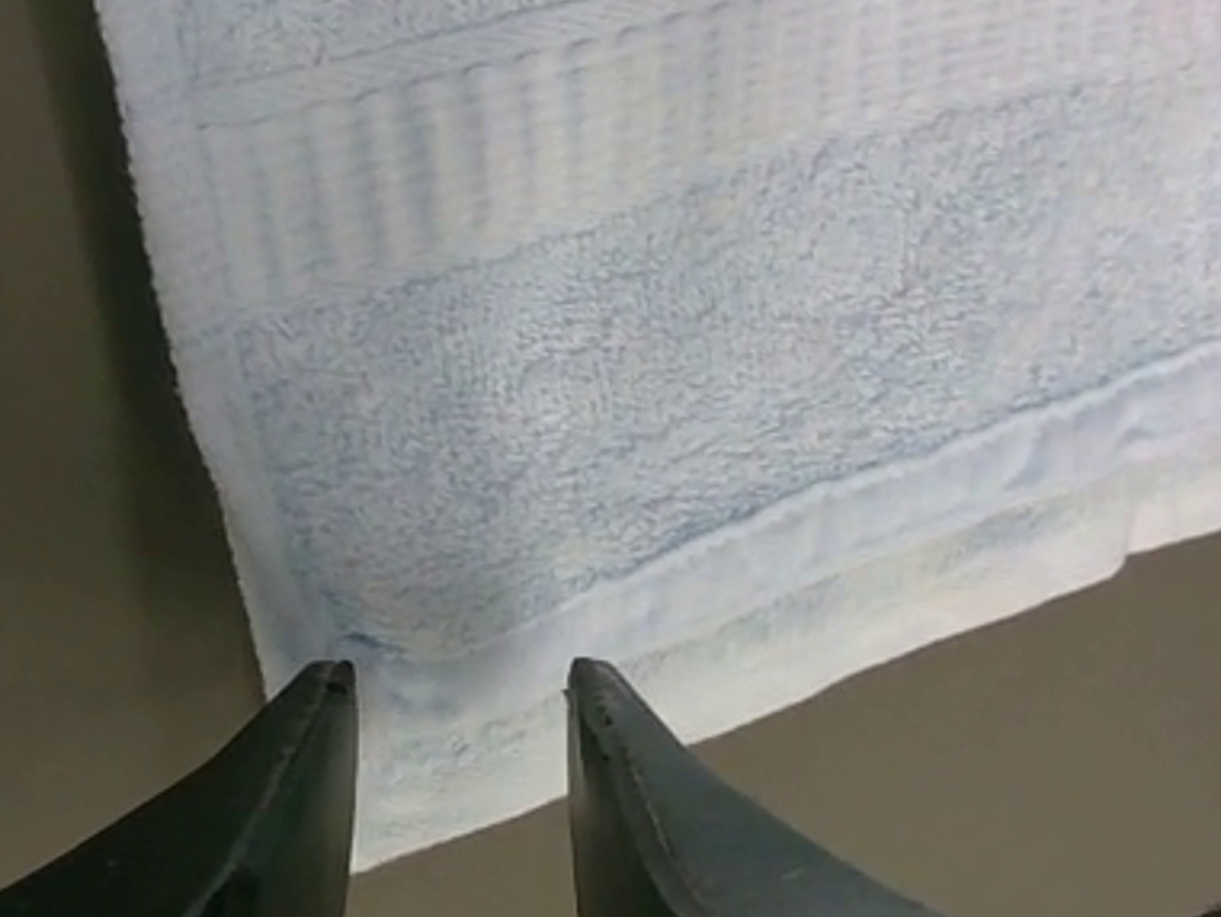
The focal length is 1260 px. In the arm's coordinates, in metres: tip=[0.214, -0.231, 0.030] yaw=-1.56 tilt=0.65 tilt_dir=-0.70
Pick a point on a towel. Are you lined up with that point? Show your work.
Towel: at (757, 216)
Spot straight below the gripper: (405, 638)
Gap right in the image ~ 0.048 m
Gap up in the image ~ 0.050 m
Image right, in the arm's axes = (cos(yaw), sin(yaw)) = (cos(-1.56), sin(-1.56)) = (0.011, -1.000)
Image up, in the arm's axes = (-sin(yaw), cos(yaw)) = (1.000, 0.011)
Move = gap right * image right + gap up * image up = 0.048 * (0.011, -1.000) + 0.050 * (1.000, 0.011) = (0.051, -0.047) m
New position = tip + move = (0.214, -0.231) + (0.051, -0.047) = (0.265, -0.278) m
Distance to move = sqrt(0.051**2 + (-0.047)**2) = 0.069 m
Lined up (within 0.02 m)? 0.069 >= 0.02, so no
